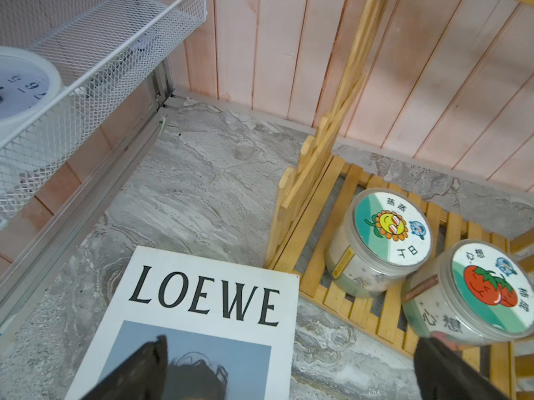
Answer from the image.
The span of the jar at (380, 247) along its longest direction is 11.1 cm.
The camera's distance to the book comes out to 24.9 cm.
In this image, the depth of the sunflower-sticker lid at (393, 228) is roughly 24.5 cm.
